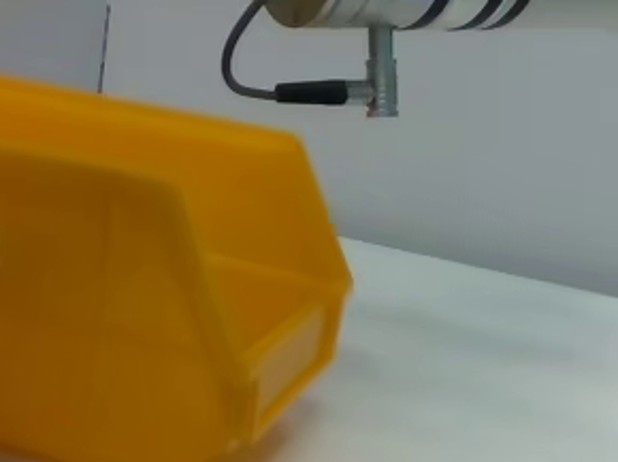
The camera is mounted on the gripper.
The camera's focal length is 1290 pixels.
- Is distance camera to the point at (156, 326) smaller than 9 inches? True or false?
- False
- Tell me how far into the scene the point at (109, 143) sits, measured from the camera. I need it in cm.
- 58.5 centimeters
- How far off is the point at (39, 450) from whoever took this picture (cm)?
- 48.9 centimeters
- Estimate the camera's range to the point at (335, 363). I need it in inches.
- 25.8 inches
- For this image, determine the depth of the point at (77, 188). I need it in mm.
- 450 millimeters
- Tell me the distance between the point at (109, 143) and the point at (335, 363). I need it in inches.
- 6.5 inches
